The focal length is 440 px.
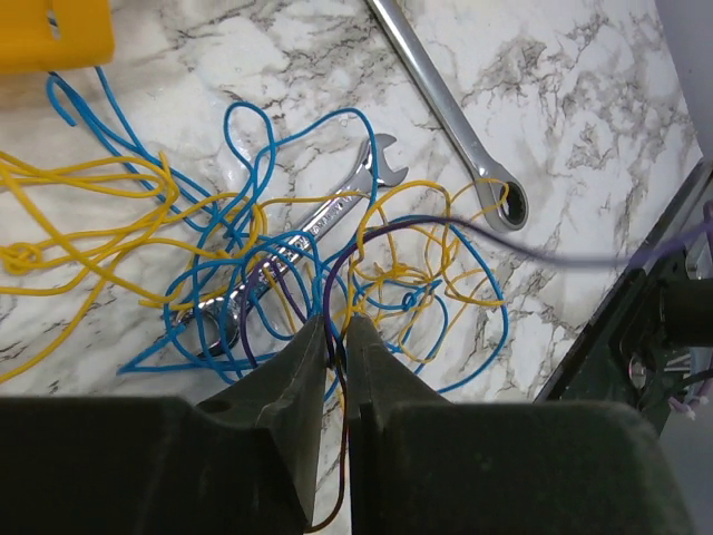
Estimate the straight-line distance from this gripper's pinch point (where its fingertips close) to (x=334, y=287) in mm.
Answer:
61

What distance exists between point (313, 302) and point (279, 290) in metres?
0.017

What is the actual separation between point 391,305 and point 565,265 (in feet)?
0.586

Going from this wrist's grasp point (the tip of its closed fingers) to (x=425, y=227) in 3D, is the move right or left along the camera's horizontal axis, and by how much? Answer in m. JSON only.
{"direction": "right", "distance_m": 0.044}

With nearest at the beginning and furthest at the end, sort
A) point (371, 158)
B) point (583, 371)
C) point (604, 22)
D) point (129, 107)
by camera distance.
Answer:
point (129, 107) → point (371, 158) → point (583, 371) → point (604, 22)

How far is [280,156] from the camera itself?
19.9cm

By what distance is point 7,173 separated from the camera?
13.9 cm

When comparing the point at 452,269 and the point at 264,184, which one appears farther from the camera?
the point at 452,269

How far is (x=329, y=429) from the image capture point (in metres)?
0.199

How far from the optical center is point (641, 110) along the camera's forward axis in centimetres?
45.7

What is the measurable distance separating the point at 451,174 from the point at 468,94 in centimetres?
6.2

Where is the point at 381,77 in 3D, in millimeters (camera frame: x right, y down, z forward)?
(12, -109, 242)

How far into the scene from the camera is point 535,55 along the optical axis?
1.120 feet

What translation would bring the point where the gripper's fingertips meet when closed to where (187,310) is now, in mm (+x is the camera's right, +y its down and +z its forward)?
(-60, -4, 18)

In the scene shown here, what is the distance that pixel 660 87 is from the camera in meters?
0.497

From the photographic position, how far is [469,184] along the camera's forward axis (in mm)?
276

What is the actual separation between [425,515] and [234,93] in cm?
19.6

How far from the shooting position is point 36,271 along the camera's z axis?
14.1 centimetres

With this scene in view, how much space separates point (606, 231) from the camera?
0.381 metres

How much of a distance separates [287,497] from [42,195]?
0.138 m

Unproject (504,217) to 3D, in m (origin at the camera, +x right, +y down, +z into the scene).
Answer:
(0.092, -0.035, 0.278)

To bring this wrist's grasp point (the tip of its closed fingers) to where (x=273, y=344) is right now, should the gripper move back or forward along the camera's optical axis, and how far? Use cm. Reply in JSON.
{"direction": "forward", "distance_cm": 3.8}

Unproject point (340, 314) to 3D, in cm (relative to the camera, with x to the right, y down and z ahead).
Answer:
(-0.9, 2.0, 20.8)

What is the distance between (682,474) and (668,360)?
0.351 feet

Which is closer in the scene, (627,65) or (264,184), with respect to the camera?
(264,184)

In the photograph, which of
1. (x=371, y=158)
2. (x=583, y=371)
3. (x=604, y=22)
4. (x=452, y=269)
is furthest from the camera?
(x=604, y=22)

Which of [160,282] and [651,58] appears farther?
[651,58]
